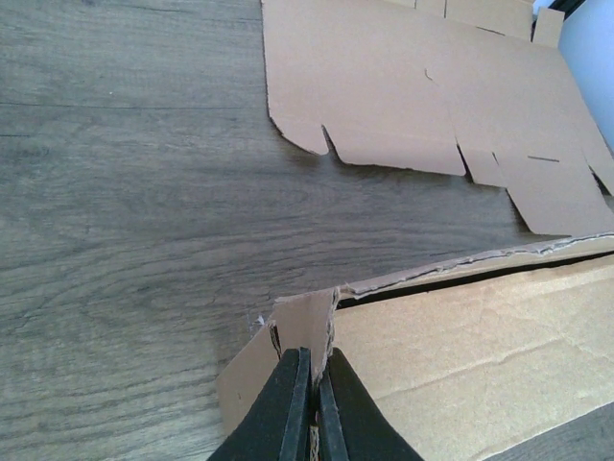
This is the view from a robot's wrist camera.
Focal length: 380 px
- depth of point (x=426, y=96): 49.1 centimetres.
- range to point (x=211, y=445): 25.8 centimetres.
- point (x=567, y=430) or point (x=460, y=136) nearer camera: Point (x=567, y=430).
